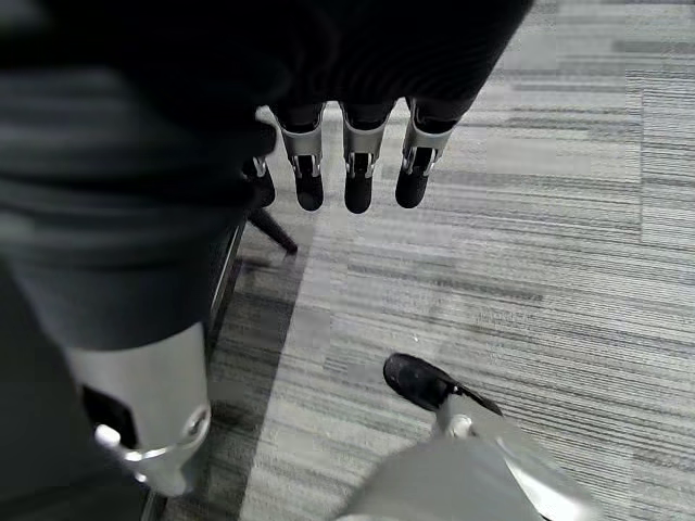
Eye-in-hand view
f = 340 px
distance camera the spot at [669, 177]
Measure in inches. ~21.7 in.
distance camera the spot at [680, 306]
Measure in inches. ~19.7 in.
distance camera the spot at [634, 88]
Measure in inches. ~23.7 in.
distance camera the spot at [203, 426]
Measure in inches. ~3.4 in.
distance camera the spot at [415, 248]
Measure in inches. ~24.5 in.
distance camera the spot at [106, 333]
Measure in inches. ~2.4 in.
